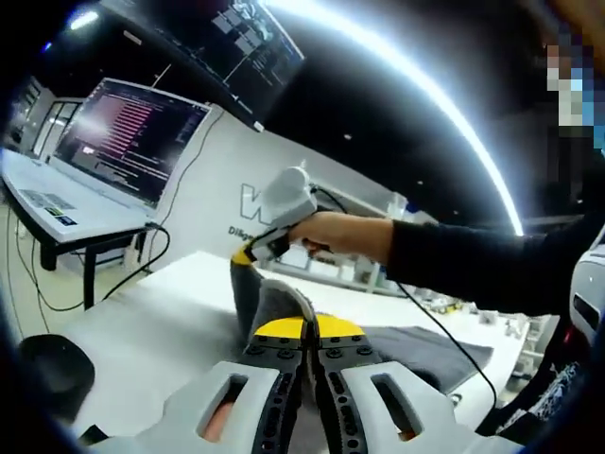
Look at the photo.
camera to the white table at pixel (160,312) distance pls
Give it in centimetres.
22.5 cm
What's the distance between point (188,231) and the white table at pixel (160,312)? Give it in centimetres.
257.0 cm
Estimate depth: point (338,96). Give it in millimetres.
2053 mm
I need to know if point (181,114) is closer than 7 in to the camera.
No
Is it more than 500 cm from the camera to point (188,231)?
No
